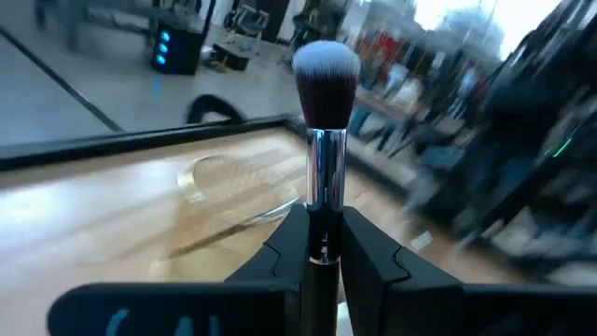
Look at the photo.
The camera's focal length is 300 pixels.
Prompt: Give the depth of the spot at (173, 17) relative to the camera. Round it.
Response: 322 cm

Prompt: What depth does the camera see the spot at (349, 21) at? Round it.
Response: 415 cm

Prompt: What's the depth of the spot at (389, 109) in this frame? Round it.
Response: 157 cm

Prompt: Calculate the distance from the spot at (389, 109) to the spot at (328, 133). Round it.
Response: 157 cm

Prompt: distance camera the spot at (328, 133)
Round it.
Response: 9 cm

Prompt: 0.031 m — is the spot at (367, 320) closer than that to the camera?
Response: nope

